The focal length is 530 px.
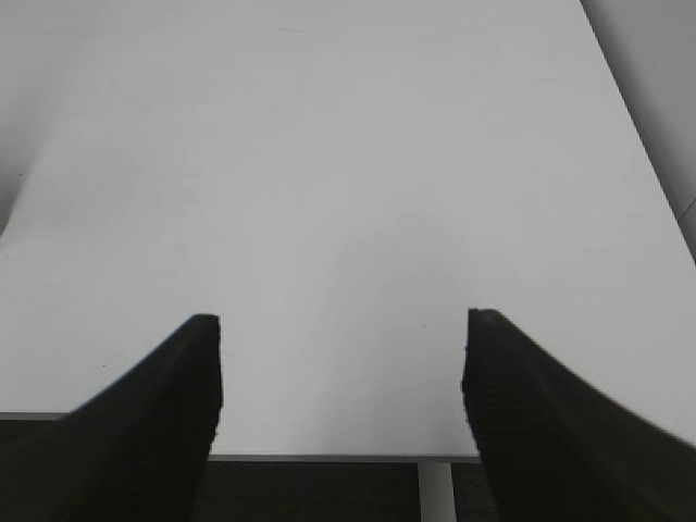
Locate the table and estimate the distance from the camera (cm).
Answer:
(338, 196), 45.2 cm

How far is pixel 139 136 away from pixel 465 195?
0.297 metres

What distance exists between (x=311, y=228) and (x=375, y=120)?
0.139m

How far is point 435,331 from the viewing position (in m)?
0.382

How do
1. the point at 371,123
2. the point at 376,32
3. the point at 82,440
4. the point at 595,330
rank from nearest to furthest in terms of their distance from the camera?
the point at 82,440 → the point at 595,330 → the point at 371,123 → the point at 376,32

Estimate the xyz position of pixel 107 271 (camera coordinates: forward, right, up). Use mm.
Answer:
(406, -184, -23)

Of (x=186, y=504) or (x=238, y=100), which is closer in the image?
(x=186, y=504)

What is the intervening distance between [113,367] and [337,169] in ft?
0.772

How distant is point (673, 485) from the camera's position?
0.198 ft

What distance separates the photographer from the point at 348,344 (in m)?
0.375

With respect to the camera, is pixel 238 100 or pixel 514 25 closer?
pixel 238 100

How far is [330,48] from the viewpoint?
566 millimetres

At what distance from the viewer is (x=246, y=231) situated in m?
0.430

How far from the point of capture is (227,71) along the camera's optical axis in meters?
0.542

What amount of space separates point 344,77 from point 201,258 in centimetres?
24.3

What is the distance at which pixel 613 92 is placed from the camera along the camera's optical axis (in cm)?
53.1

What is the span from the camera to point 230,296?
15.56 inches

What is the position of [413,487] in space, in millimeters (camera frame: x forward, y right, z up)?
(1026, 121, -471)
